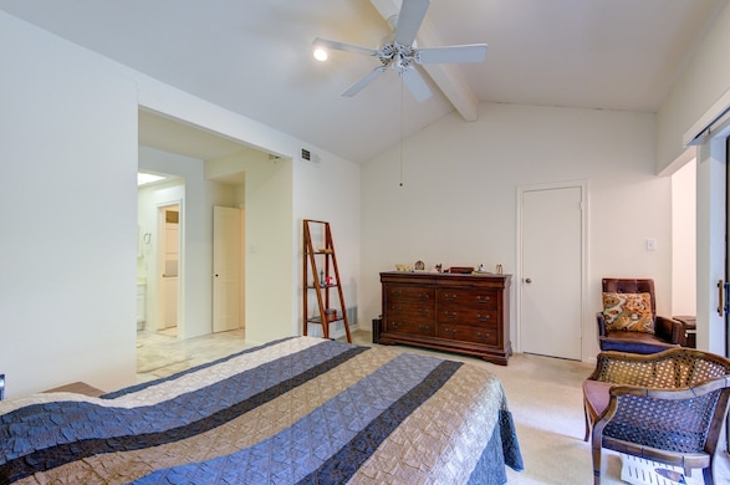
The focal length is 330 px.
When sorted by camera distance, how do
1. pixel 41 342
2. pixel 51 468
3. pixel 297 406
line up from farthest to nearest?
pixel 41 342
pixel 297 406
pixel 51 468

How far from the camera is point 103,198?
7.96 feet

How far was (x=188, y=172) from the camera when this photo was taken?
4.86 metres

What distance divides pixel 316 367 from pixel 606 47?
10.3ft

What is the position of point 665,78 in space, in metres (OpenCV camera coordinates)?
(2.52, -1.36, 2.76)

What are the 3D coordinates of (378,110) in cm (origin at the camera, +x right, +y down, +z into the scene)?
(17, -162, 409)

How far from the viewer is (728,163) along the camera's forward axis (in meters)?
2.04

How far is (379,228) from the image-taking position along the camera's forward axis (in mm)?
5158

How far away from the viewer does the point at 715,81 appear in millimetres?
1995

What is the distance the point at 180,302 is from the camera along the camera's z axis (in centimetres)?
478

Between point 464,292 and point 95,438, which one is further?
point 464,292

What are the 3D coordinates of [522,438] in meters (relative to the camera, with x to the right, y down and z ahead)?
(1.06, 1.32, 2.20)

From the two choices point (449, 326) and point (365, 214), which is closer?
point (449, 326)

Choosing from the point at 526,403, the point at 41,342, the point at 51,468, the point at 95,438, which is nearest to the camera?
the point at 51,468

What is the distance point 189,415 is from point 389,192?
4.17 metres

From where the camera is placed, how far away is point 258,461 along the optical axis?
1011 mm

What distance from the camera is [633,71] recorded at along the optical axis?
278 cm

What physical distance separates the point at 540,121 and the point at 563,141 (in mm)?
373

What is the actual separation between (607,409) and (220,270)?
5006 mm

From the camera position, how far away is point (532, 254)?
13.1 feet

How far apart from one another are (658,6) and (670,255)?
94.0 inches

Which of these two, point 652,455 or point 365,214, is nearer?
point 652,455

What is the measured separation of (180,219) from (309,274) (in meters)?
2.10
